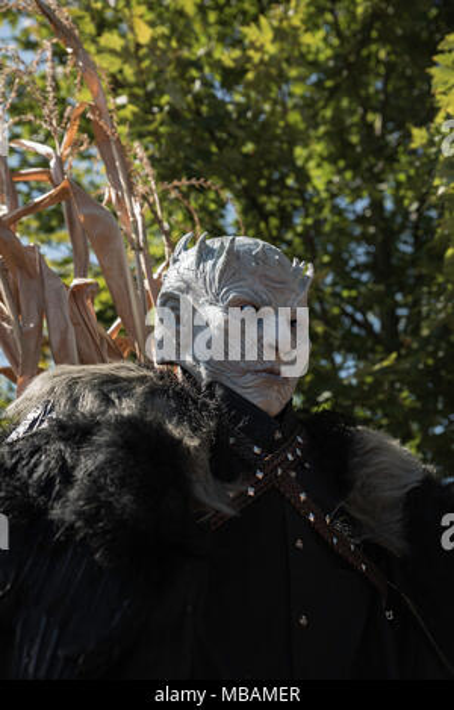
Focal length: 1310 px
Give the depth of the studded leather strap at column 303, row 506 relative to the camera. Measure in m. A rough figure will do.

1.7 m

